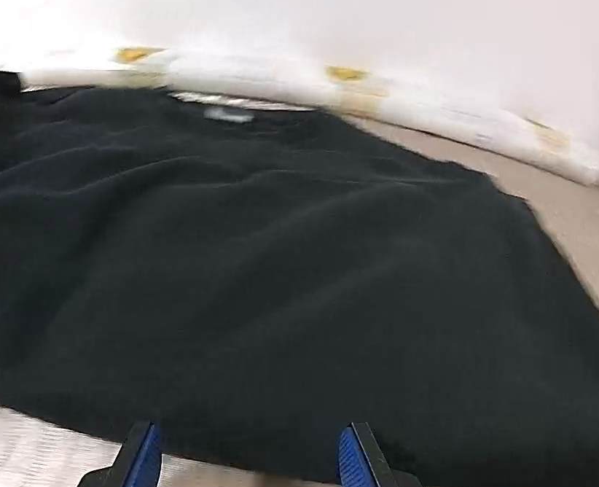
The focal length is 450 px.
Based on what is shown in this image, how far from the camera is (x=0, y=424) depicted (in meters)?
0.142

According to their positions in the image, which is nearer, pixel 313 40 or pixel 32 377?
pixel 32 377

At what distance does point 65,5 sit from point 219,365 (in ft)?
1.730

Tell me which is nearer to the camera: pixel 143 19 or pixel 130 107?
pixel 130 107

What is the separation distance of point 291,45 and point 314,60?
0.105 ft

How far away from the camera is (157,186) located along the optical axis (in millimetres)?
237

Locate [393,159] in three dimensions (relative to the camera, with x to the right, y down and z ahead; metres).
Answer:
(0.081, -0.074, 0.383)

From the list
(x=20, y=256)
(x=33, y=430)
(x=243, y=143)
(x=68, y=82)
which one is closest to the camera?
(x=33, y=430)

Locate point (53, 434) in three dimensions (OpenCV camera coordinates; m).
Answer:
(-0.095, 0.072, 0.144)

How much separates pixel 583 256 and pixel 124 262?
1.231ft

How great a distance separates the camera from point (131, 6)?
0.464 meters

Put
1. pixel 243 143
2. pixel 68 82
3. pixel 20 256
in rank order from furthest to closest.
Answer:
pixel 68 82, pixel 243 143, pixel 20 256

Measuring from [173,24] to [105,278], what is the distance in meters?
0.406

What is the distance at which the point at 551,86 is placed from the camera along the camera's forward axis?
48.2cm

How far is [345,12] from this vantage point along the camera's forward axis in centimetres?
46.3

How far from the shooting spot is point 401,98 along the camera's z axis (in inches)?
18.47

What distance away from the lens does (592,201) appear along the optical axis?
459 millimetres

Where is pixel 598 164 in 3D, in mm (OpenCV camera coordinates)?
(395, -119, 496)

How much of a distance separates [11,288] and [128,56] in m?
0.384

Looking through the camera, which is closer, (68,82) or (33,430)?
(33,430)

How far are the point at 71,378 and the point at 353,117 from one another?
0.396m

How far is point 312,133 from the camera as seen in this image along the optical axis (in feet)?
1.312

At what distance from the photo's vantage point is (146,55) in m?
0.469
